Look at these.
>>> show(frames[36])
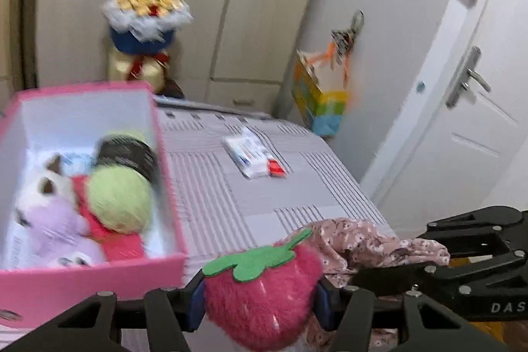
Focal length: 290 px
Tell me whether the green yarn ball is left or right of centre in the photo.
left

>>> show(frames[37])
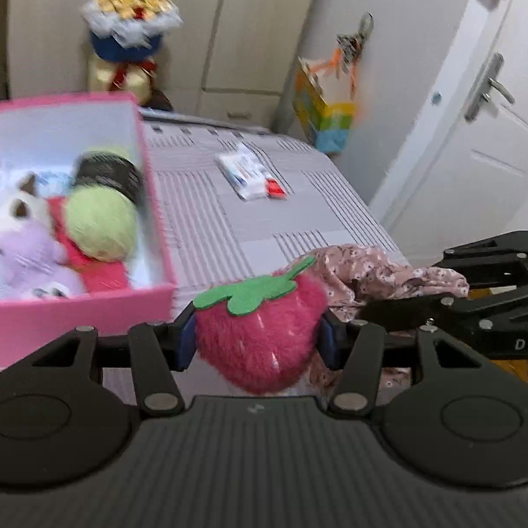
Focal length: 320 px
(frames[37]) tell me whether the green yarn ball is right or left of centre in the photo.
left

